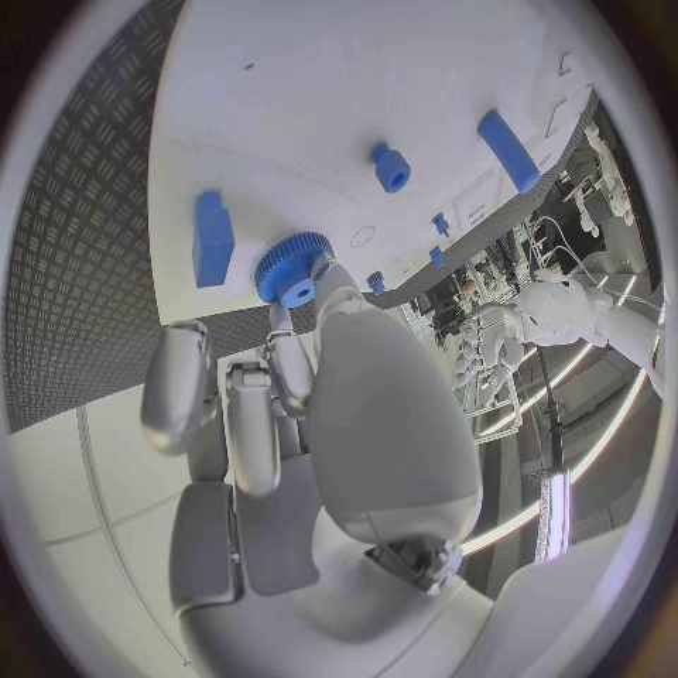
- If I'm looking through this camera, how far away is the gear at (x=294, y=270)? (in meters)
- roughly 0.124 m
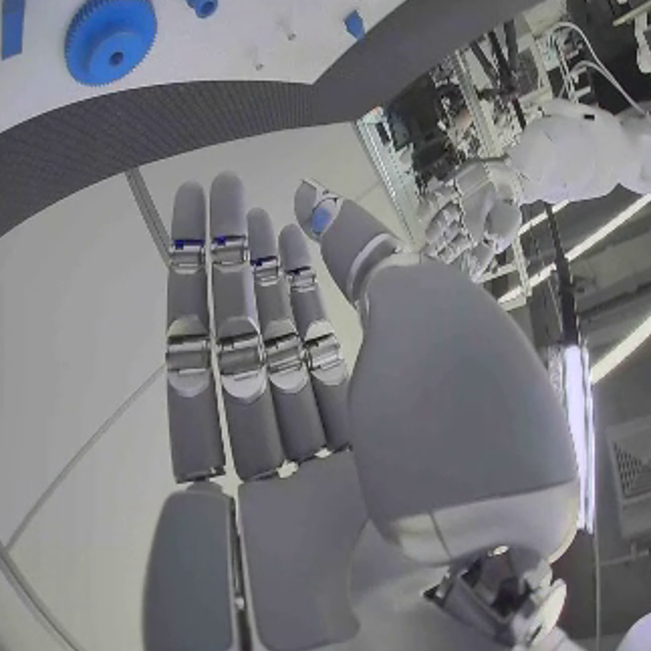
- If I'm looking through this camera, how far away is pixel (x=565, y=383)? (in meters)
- roughly 0.488 m
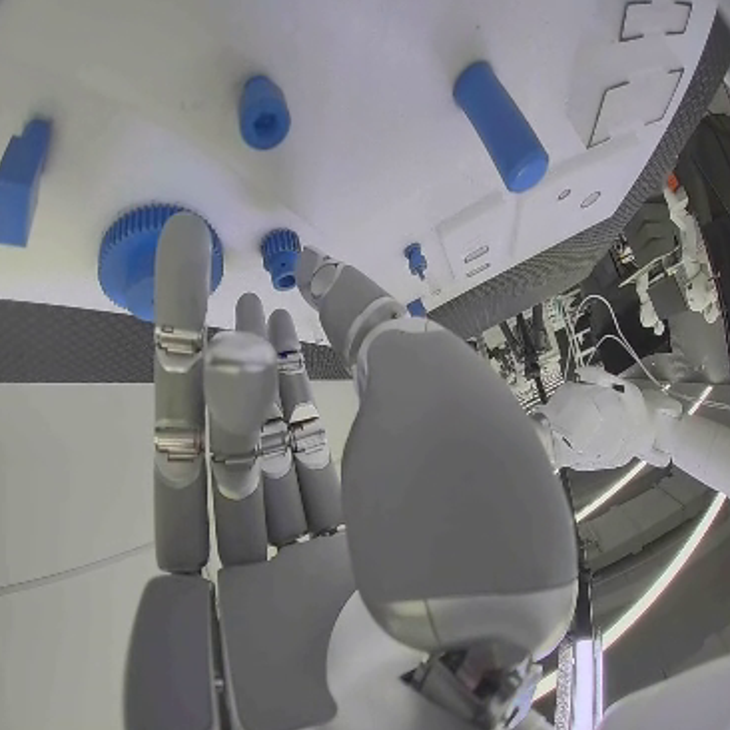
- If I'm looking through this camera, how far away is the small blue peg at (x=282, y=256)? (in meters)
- roughly 0.133 m
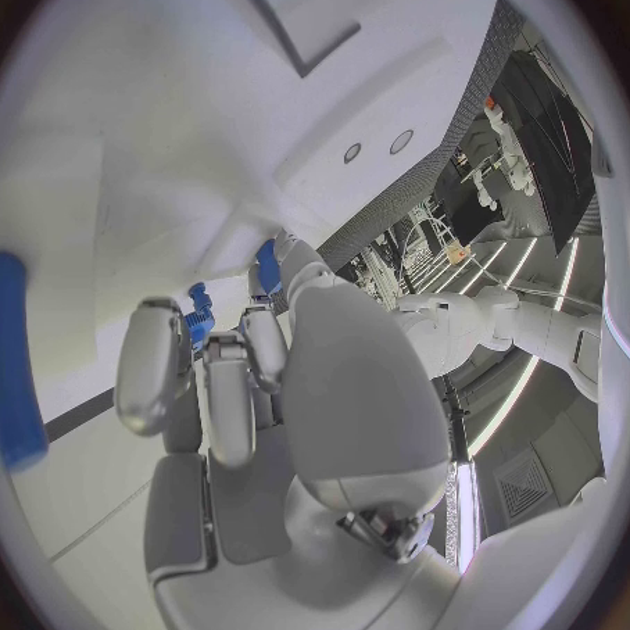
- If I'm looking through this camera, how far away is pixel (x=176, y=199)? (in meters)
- roughly 0.057 m
